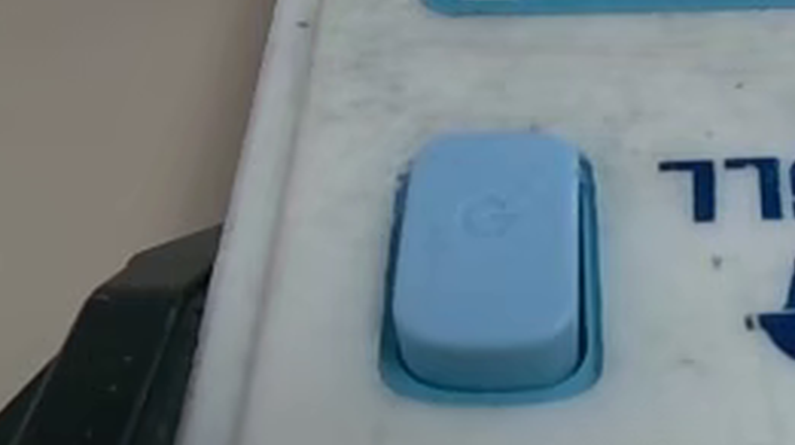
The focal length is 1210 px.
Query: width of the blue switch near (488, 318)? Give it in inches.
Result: 0.4 in
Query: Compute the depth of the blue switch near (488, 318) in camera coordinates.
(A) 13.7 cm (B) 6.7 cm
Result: B
